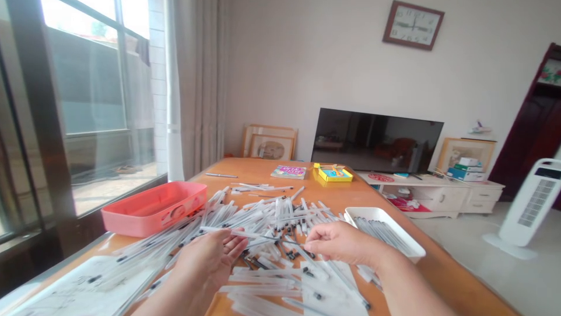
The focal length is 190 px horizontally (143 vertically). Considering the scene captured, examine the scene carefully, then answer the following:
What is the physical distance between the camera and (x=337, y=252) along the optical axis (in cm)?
29.7

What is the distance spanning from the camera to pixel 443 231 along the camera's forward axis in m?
1.682

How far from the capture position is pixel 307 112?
5.250ft

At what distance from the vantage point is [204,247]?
319mm

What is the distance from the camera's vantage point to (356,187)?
0.845m

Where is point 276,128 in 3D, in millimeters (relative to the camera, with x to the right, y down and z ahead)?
(-27, -395, 1837)

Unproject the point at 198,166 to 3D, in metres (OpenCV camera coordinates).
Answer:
(-0.511, 0.065, 1.354)

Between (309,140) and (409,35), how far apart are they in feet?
5.228

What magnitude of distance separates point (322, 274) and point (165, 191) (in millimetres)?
560

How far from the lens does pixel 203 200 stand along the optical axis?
2.138 ft

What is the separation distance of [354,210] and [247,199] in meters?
0.374

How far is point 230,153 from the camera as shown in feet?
6.473

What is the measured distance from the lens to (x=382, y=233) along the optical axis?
1.472 ft

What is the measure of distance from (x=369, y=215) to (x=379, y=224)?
1.77 inches

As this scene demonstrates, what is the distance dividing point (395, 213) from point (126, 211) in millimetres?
786

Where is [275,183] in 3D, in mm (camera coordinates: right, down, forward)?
(-14, 150, 877)

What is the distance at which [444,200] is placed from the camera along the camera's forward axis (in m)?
1.769
